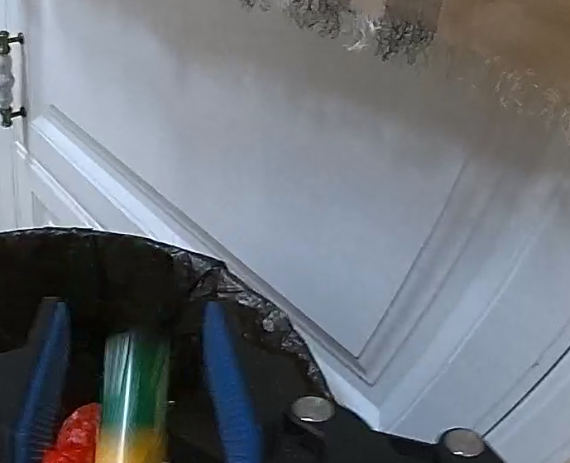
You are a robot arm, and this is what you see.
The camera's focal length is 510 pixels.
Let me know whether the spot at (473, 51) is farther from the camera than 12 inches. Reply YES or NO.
NO
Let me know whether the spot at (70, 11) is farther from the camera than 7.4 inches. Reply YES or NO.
YES
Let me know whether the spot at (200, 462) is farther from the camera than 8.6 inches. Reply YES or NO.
YES
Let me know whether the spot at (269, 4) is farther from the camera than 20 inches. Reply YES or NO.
NO
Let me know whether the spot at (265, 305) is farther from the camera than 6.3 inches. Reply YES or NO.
YES
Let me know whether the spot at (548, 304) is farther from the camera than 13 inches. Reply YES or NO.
NO
